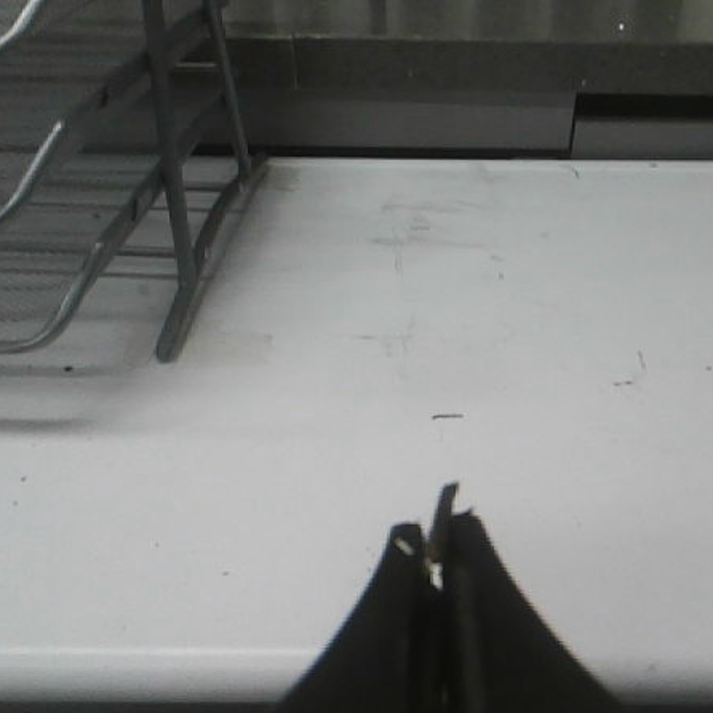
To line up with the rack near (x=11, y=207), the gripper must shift left.
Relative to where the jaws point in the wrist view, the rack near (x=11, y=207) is 18 mm up.
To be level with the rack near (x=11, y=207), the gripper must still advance 222 mm.
